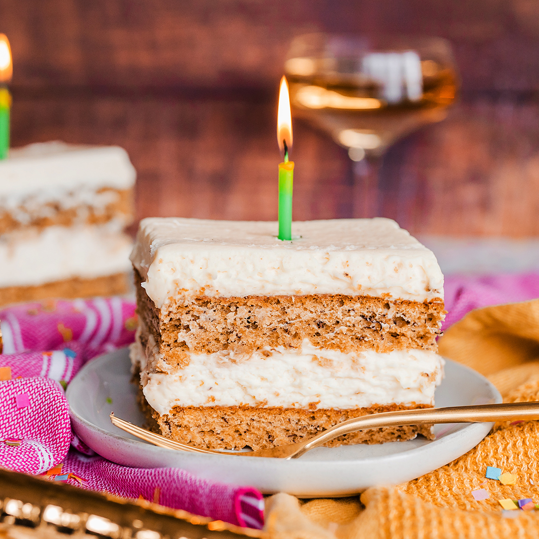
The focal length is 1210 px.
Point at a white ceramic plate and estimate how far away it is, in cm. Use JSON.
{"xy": [262, 471], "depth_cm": 40.4}
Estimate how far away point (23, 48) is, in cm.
81.8
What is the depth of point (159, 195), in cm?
86.1
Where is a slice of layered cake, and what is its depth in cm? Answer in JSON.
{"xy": [282, 329], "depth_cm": 45.1}
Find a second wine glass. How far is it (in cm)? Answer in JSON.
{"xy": [369, 95], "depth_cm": 69.8}
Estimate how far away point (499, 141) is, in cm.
83.3
